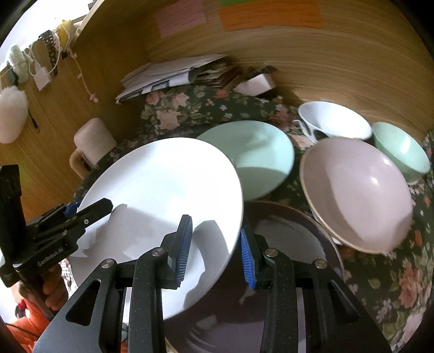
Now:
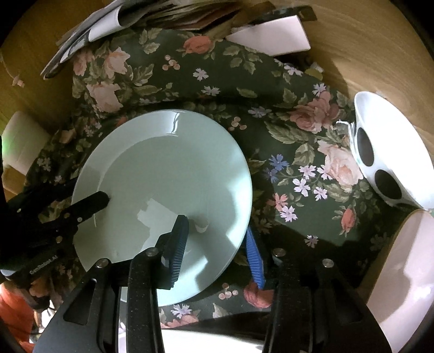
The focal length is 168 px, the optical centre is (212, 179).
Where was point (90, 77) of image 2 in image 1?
[161, 106]
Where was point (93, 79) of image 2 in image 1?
[163, 108]
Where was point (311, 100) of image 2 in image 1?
[275, 113]
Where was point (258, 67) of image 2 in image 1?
[248, 102]
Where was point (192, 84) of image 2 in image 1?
[219, 112]
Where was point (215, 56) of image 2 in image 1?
[229, 99]
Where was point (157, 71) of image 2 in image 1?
[203, 106]
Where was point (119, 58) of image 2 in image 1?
[182, 98]
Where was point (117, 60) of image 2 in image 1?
[181, 99]
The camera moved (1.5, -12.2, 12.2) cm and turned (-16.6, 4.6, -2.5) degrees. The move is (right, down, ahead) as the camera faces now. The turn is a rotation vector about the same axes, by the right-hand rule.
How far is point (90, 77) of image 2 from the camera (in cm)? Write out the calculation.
Same point in image 1: (161, 106)
Lens distortion: too large to triangulate
Estimated depth ≈ 12.3 cm
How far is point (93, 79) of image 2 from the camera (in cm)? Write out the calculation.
Same point in image 1: (163, 108)
Lens distortion: too large to triangulate
Estimated depth ≈ 12.6 cm
